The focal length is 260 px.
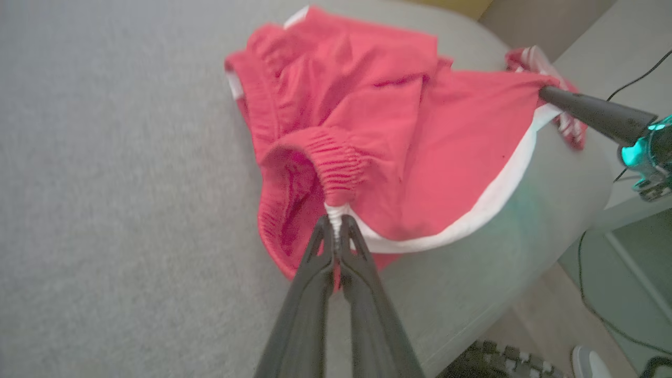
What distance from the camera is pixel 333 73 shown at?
0.587ft

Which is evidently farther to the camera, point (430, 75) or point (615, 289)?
point (615, 289)

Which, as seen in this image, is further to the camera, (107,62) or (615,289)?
(615,289)

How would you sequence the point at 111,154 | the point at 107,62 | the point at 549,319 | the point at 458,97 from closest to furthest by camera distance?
1. the point at 111,154
2. the point at 107,62
3. the point at 458,97
4. the point at 549,319

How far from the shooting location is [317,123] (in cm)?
17.7

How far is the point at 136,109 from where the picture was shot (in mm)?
174

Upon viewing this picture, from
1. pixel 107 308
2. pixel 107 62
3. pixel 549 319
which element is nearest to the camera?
pixel 107 308

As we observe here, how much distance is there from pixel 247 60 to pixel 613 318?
4.094 ft

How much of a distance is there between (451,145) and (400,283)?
11.8 centimetres

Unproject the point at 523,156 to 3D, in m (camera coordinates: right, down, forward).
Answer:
(0.151, -0.035, 0.202)

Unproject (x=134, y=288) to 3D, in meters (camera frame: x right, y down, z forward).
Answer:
(-0.107, 0.047, 0.133)

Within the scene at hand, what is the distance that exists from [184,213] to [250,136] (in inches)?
2.89

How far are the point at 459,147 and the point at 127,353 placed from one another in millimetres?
251

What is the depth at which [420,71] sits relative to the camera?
8.42 inches

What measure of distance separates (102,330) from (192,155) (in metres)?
0.110

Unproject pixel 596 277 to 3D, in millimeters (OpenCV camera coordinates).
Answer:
(877, 262, 821)

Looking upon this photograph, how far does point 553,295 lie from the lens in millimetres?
786

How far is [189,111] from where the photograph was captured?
18.6 centimetres

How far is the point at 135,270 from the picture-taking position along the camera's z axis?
136mm

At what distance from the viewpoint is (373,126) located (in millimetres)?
181

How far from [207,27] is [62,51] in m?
0.115

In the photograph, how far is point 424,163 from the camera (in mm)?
200

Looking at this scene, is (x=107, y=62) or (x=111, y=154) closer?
(x=111, y=154)
